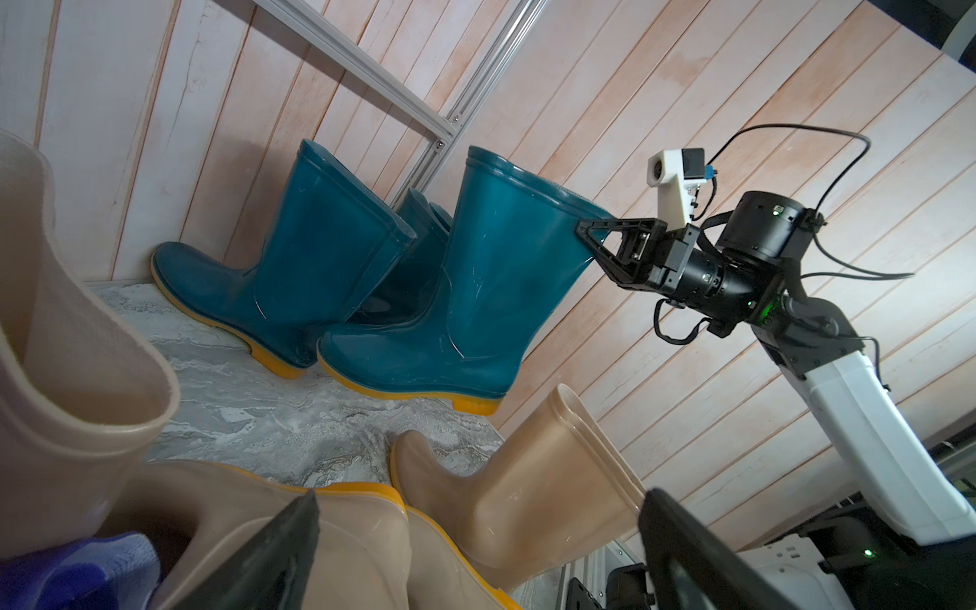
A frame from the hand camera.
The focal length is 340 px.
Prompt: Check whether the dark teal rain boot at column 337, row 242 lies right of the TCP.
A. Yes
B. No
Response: B

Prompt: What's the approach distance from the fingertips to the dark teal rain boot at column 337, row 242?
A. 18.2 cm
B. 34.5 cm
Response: B

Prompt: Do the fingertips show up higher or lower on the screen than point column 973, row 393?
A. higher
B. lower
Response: B

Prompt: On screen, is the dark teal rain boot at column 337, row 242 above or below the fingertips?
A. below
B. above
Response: B

